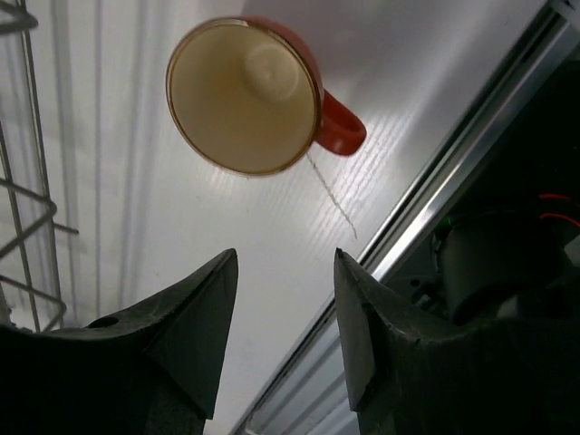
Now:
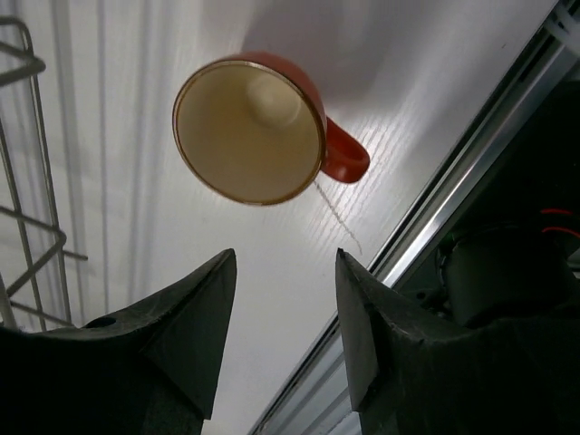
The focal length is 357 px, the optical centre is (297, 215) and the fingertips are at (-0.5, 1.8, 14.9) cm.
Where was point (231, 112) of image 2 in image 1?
[228, 81]
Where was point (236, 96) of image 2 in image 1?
[233, 65]
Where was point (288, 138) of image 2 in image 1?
[285, 110]
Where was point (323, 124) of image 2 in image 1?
[320, 93]
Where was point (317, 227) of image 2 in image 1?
[312, 209]
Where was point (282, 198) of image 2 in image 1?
[275, 169]
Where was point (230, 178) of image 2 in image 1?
[223, 147]
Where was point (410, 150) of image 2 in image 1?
[410, 130]
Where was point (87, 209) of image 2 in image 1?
[80, 185]
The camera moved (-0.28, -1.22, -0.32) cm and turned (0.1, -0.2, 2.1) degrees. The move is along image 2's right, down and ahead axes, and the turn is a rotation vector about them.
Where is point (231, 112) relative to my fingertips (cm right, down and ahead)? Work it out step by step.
In image 1: (228, 81)
Lens distortion: small
Corrected for the turn = (228, 81) rotated by (-0.1, 0.2, -2.1) degrees = (224, 84)
Parallax in y = 84 - 112 = -28 px
Pixels from centre = 84 - 215 = -131 px
Depth = (focal length * move down - pixels from centre * move ahead) / parallax = (357 * (-1.22) - (-131) * (-0.32)) / (-28) = (-435.54 - 41.92) / (-28) = -477.46 / (-28) = 17.1 cm
Right of the camera = (x - centre x) * depth / focal length = (231 - 297) * 17.1 / 357 = -3.2 cm
Down from the camera = (y - centre y) * depth / focal length = (112 - 215) * 17.1 / 357 = -4.9 cm
From the fingertips = (right, down, depth) - fingertips = (-3.2, -4.9, 17.1) - (-0.5, 1.8, 14.9) = (-2.7, -6.7, 2.2) cm
Between the fingers? no
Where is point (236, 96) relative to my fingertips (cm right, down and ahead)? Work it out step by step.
In image 1: (233, 65)
Lens distortion: small
Corrected for the turn = (233, 65) rotated by (-0.1, 0.2, -2.1) degrees = (229, 68)
Parallax in y = 68 - 96 = -28 px
Pixels from centre = 68 - 215 = -147 px
Depth = (focal length * move down - pixels from centre * move ahead) / parallax = (357 * (-1.22) - (-147) * (-0.32)) / (-28) = (-435.54 - 47.04) / (-28) = -482.58 / (-28) = 17.2 cm
Right of the camera = (x - centre x) * depth / focal length = (236 - 297) * 17.2 / 357 = -2.9 cm
Down from the camera = (y - centre y) * depth / focal length = (96 - 215) * 17.2 / 357 = -5.7 cm
From the fingertips = (right, down, depth) - fingertips = (-2.9, -5.7, 17.2) - (-0.5, 1.8, 14.9) = (-2.4, -7.5, 2.3) cm
Between the fingers? no
